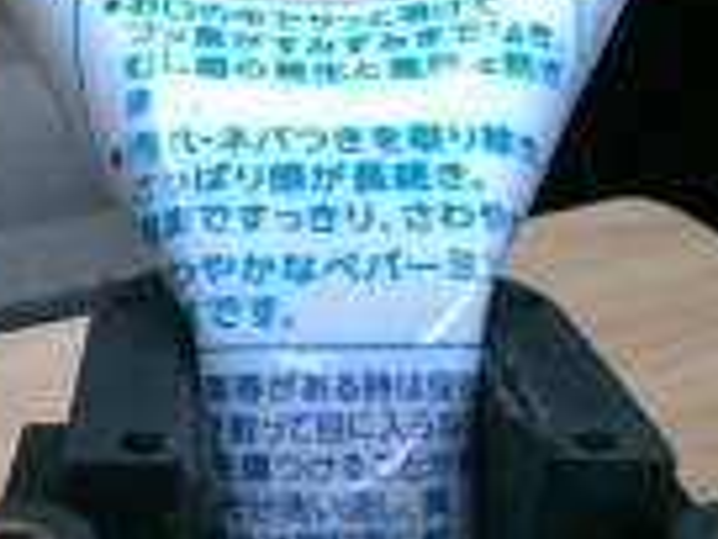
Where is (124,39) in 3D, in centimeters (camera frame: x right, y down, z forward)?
(-1.9, -1.9, 9.2)

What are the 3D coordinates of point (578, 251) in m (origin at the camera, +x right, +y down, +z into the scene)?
(0.111, -0.009, 0.617)

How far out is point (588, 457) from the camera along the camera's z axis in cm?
7.8

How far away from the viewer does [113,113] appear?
0.092 metres

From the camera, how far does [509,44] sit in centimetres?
9.5

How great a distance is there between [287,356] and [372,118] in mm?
20

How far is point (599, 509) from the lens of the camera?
0.079m

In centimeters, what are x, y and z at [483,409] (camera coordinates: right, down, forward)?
(0.9, 1.1, 9.1)

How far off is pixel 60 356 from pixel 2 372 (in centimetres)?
2.6

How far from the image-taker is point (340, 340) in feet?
0.293

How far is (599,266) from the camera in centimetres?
60.5

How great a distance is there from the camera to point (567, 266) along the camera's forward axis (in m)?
0.600

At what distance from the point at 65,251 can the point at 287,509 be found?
153.7 centimetres

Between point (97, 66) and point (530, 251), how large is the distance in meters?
0.528

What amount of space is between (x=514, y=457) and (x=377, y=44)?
0.034 m

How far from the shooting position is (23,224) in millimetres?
1615

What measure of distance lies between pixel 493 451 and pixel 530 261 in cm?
52.0

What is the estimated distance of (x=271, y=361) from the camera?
0.291ft
